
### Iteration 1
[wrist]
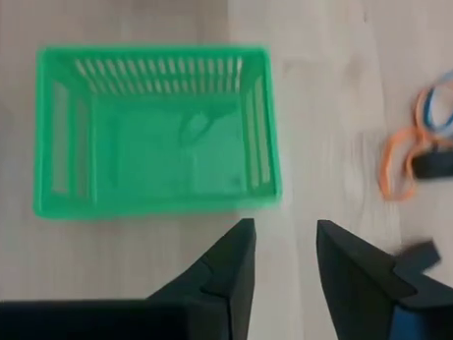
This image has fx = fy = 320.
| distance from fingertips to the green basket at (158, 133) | 184 millimeters |

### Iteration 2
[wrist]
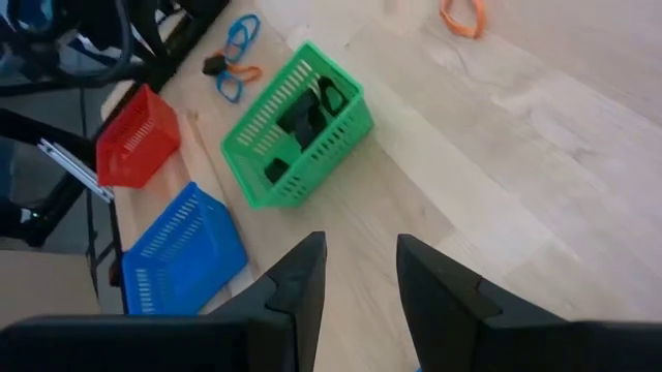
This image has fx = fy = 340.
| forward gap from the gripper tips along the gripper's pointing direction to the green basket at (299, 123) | 253 millimeters |

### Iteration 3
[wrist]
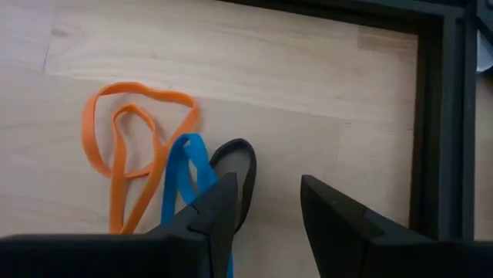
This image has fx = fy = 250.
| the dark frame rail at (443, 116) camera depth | 137 millimeters |
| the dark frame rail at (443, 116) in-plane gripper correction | right 98 millimeters, up 20 millimeters |

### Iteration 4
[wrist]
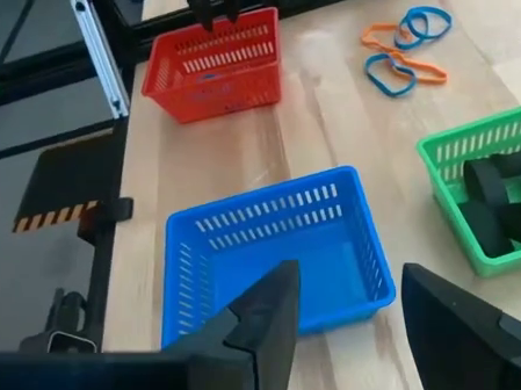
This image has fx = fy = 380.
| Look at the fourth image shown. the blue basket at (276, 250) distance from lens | 322 millimeters |
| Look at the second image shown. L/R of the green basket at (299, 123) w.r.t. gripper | left |
